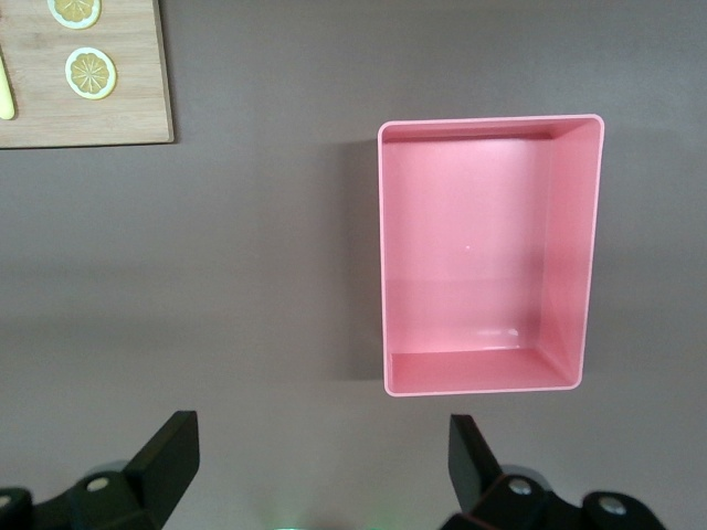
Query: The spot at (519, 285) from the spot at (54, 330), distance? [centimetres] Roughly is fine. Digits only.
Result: 66
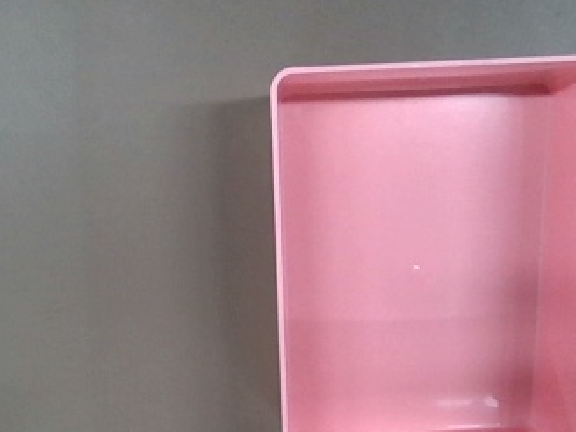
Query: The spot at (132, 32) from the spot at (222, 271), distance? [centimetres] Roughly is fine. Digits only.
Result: 20
